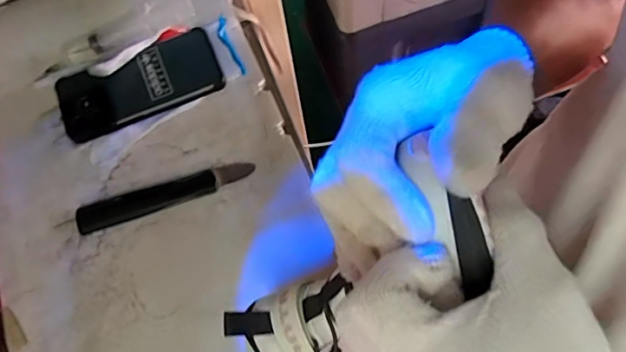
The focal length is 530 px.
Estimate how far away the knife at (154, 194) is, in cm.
49.9
